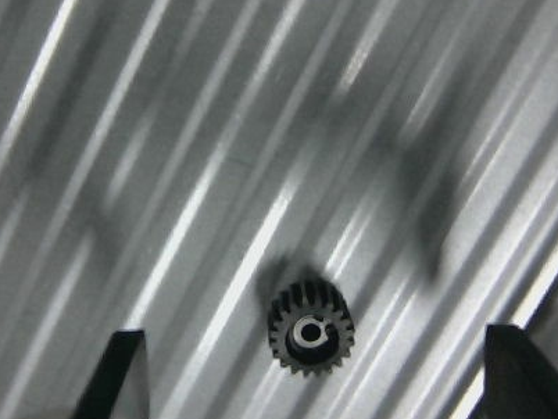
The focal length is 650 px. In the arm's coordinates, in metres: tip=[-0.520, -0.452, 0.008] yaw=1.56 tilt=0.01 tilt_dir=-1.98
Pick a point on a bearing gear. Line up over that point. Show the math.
Bearing gear: pixel (310, 319)
Spot straight below the gripper: (311, 344)
Error right in the image: about 0.000 m
Error up in the image: about 0.007 m
Image right, in the arm's axes = (cos(yaw), sin(yaw)) = (cos(1.56), sin(1.56)) = (0.011, 1.000)
Image up, in the arm's axes = (-sin(yaw), cos(yaw)) = (-1.000, 0.011)
Move = error right * image right + error up * image up = 0.000 * (0.011, 1.000) + 0.007 * (-1.000, 0.011) = (-0.007, 0.000) m
Target = tip + move = (-0.520, -0.452) + (-0.007, 0.000) = (-0.527, -0.452) m
Length of the move = sqrt((-0.007)^2 + 0.000^2) = 0.007 m
Lined up before moving (within 0.02 m)? 0.007 < 0.02, so yes
